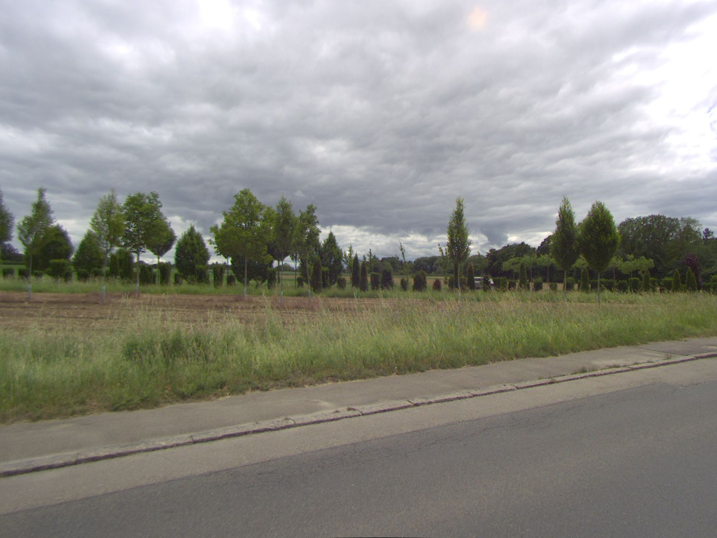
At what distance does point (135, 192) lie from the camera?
904 inches

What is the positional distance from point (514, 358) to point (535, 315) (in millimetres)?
3002

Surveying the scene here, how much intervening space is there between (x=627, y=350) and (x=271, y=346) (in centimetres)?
709

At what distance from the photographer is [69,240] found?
43555mm

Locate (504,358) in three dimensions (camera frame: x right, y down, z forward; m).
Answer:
(2.63, 1.55, 7.76)

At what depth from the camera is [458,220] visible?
1986 cm

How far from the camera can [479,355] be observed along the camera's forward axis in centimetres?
769

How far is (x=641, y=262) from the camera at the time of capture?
4034cm

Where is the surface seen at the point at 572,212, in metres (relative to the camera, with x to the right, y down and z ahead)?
(11.03, -2.80, 22.18)

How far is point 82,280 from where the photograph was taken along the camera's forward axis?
36226mm

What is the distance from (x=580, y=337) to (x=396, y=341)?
15.1ft

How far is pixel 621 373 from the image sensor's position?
6.92m

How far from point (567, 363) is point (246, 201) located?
18717 mm

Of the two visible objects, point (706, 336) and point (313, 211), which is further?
point (313, 211)

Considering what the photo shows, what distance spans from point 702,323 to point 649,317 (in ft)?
8.15

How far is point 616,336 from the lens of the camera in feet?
32.1

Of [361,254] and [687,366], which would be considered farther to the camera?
[361,254]

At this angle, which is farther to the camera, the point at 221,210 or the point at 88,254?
the point at 88,254

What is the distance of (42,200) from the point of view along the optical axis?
2104 centimetres

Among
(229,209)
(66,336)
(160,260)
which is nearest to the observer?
(66,336)

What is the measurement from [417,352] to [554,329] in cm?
380

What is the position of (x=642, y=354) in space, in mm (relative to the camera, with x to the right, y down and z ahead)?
(5473, 1590, 8193)

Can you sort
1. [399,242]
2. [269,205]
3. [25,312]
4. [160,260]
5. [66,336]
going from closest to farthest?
1. [66,336]
2. [25,312]
3. [269,205]
4. [160,260]
5. [399,242]
